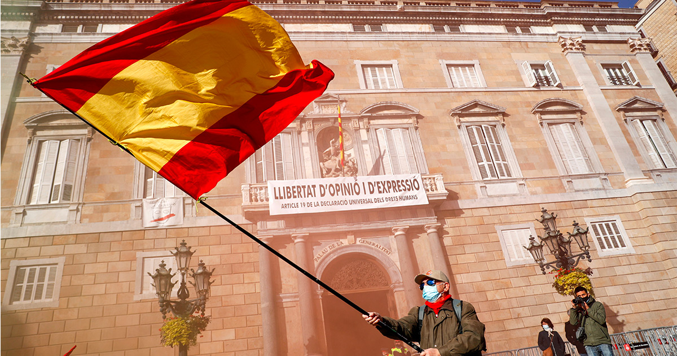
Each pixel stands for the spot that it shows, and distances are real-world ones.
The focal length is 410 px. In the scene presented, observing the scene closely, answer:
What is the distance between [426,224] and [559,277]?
377 centimetres

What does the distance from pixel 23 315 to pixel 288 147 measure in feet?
27.1

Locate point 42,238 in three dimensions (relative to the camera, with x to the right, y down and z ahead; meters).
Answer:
(-8.05, 1.65, 11.24)

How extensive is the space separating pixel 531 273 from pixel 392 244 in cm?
441

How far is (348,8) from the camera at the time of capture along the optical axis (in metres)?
16.0

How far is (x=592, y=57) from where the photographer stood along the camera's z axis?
675 inches

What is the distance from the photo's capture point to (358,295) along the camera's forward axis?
12.5 meters

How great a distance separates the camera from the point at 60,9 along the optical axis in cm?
1402

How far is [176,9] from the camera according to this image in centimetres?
498

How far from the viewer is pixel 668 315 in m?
12.7

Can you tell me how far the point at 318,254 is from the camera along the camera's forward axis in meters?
12.0

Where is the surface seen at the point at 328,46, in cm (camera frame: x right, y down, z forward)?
(-39, -491, 1541)

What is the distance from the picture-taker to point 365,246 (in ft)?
40.4

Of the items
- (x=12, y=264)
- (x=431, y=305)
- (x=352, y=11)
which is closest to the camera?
(x=431, y=305)

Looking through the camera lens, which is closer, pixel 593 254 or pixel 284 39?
pixel 284 39

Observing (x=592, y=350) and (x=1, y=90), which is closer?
(x=592, y=350)

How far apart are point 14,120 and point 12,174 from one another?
188 cm

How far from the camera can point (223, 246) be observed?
11.8m

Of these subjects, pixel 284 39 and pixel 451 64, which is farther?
pixel 451 64

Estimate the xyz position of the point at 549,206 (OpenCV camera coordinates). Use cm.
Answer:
(704, 95, 1380)

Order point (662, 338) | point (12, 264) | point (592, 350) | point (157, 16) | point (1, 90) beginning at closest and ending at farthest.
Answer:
1. point (157, 16)
2. point (592, 350)
3. point (662, 338)
4. point (12, 264)
5. point (1, 90)

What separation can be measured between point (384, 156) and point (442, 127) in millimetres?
2558

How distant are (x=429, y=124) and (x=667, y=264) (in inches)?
348
